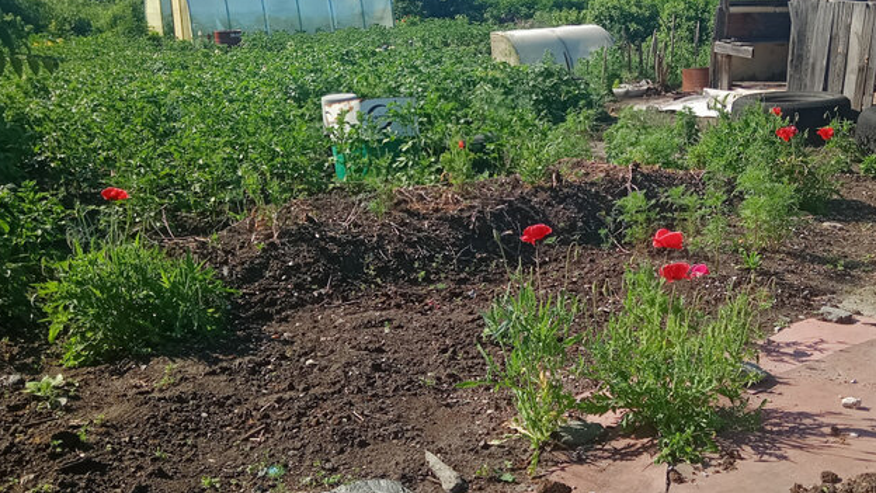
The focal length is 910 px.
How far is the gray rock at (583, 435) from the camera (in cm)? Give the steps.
Endpoints: (554, 435), (605, 435)
Real size: about 22.2 cm
Apparent size = 605 - 554 = 51 px
Depth = focal length * real size / apparent size = 910 * 22.2 / 51 = 396.1 cm
